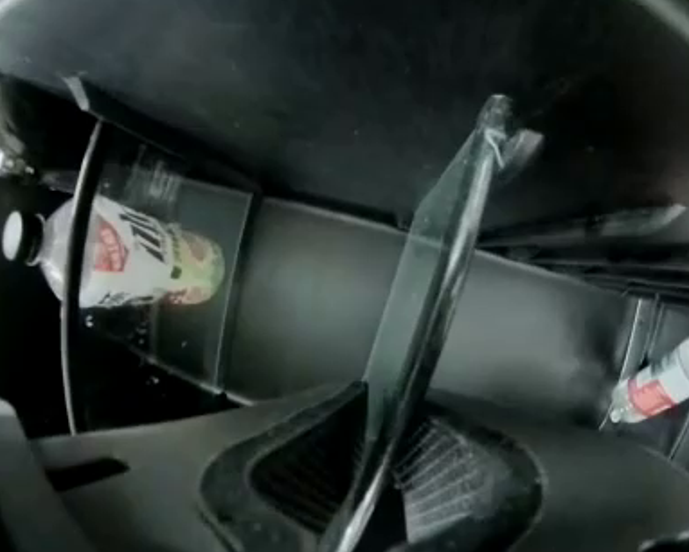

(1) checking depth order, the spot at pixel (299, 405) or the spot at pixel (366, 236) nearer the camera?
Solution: the spot at pixel (299, 405)
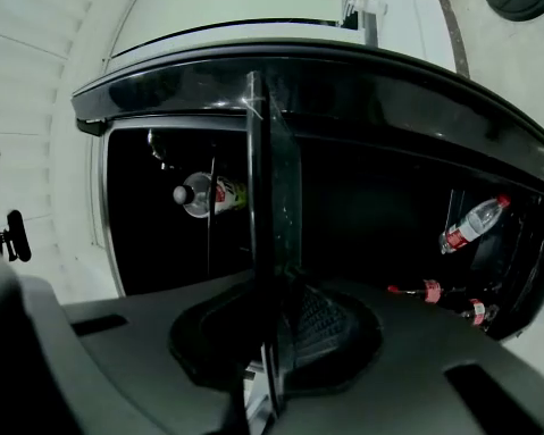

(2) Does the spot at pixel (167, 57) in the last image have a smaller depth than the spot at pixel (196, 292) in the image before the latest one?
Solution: yes
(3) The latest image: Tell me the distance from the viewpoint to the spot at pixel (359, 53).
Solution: ~0.061m
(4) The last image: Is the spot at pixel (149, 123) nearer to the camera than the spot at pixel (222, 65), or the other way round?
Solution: the spot at pixel (222, 65)
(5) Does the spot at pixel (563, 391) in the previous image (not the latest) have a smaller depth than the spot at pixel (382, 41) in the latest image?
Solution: yes
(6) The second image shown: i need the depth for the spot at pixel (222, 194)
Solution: ~0.311m
